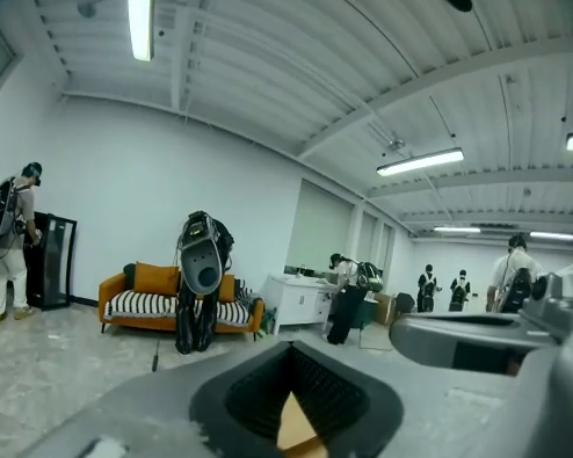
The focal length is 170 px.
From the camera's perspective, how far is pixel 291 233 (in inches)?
112.62

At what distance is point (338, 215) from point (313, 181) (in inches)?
35.98

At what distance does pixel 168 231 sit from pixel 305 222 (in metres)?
2.169

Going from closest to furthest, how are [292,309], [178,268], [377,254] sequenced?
[178,268]
[292,309]
[377,254]

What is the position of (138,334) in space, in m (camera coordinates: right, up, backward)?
(-1.528, -1.030, -1.273)

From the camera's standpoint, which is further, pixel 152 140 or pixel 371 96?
pixel 152 140

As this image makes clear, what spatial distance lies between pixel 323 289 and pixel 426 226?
13.126ft

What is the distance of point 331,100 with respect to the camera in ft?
5.731

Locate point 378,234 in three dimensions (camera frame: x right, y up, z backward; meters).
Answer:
(2.307, -0.107, -4.103)

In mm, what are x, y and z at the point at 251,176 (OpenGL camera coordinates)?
(-522, 784, -2569)

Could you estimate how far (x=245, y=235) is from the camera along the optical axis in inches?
97.46

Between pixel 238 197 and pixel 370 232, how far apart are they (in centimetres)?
328.7

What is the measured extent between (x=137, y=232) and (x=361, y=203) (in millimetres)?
4069

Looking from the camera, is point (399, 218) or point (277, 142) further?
point (399, 218)

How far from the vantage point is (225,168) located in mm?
2386

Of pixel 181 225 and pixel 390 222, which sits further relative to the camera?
pixel 390 222

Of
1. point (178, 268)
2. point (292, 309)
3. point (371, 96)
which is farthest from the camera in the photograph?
point (292, 309)

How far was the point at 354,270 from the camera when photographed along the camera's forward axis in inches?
83.23

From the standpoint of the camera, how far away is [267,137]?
252.5 cm

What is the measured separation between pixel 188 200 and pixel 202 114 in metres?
1.194

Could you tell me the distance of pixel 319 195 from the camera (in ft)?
10.965

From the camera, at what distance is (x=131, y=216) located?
1.756 metres

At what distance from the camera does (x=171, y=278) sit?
69.69 inches
